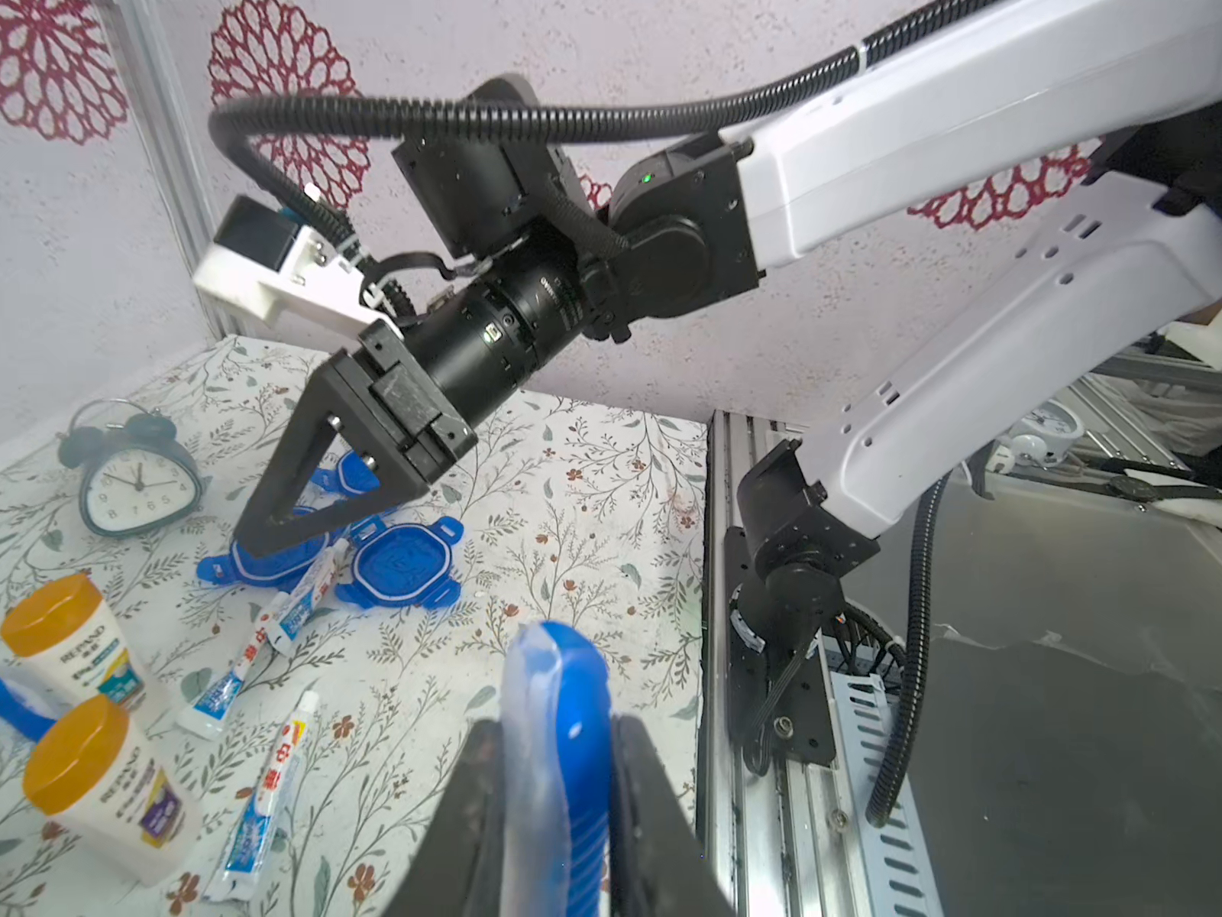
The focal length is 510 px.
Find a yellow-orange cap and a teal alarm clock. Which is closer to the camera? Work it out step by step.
Yellow-orange cap: at (78, 750), depth ≈ 22.6 cm
Teal alarm clock: at (139, 479), depth ≈ 43.9 cm
Comparison: 22.6 < 43.9
Answer: yellow-orange cap
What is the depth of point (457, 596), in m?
0.433
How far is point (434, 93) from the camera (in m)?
0.558
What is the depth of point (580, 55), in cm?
51.1
